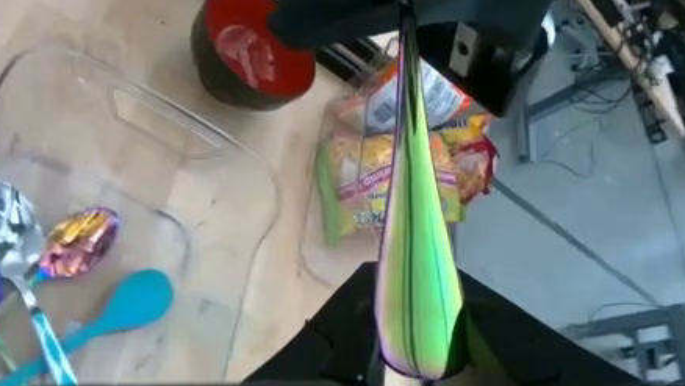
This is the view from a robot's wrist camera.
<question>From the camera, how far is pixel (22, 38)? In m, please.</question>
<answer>0.367 m</answer>
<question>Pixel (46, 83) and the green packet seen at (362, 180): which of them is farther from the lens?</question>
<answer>the green packet seen at (362, 180)</answer>
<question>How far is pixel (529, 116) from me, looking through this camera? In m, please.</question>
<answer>2.983 m</answer>
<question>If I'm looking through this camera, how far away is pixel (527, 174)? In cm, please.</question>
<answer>282.0 cm</answer>
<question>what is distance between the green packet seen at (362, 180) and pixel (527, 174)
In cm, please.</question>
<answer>254.5 cm</answer>
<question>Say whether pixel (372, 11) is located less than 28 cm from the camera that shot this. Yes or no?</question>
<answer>yes</answer>
